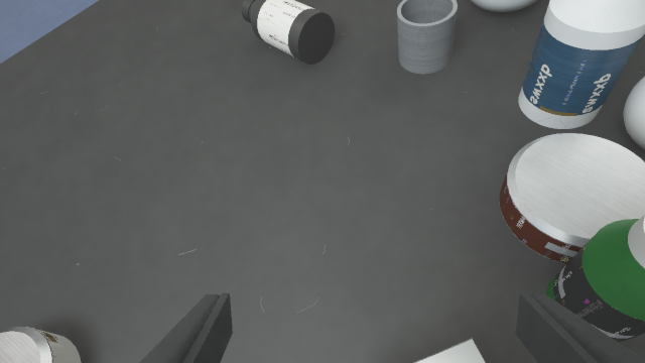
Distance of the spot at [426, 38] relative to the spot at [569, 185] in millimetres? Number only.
169
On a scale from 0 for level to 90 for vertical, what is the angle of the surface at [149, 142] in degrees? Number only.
0
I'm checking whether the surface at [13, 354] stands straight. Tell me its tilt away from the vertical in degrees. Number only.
90
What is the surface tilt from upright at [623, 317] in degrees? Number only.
0
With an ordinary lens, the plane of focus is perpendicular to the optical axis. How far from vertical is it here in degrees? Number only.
55
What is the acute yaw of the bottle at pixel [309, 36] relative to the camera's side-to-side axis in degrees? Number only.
45
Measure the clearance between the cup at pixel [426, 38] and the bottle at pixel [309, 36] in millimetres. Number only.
68
